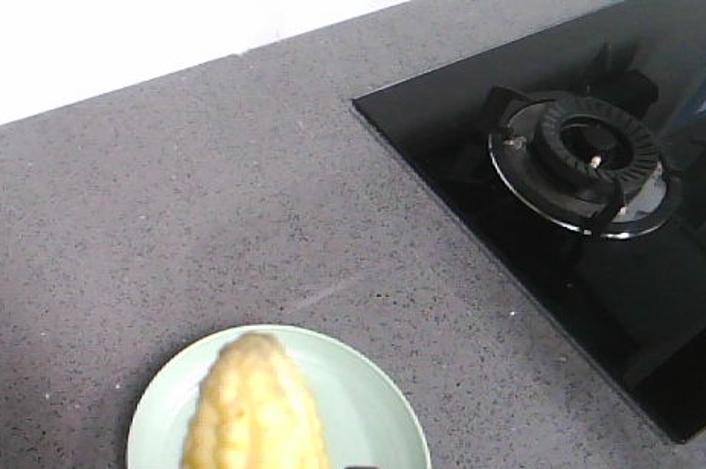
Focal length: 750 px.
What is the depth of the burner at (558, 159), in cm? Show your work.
True span ≈ 17.6 cm
Edges: (489, 148), (678, 180)
Span in pixels = √((678 - 489)² + (180 - 148)²) = 192 px
Distance from the camera = focal length × true span / span in pixels = 750 × 17.6 / 192 = 68.8 cm
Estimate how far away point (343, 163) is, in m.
0.670
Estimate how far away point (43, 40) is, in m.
0.600
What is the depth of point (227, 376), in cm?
11.5
